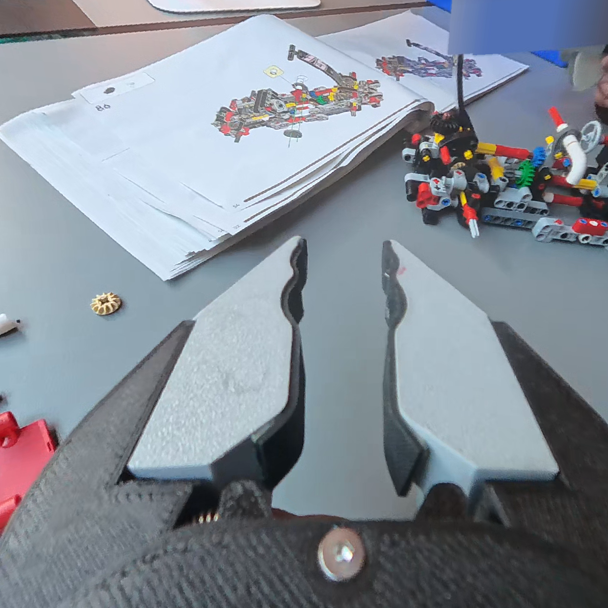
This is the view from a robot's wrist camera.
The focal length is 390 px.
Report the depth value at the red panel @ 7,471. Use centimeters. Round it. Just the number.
16
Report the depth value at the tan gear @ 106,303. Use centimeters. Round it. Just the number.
21
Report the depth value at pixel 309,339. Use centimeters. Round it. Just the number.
21
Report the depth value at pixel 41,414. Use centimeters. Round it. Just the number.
18
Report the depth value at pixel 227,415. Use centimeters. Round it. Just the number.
8
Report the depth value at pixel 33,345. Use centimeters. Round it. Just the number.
20
